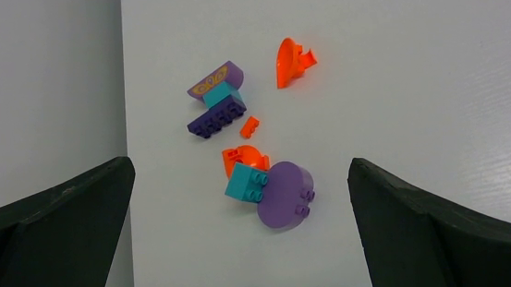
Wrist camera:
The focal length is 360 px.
So is the teal brick near <247, 180> closer to the fingertips, or the small orange lego near <292, 63>?
1) the teal brick 2) the small orange lego
Answer: 1) the teal brick
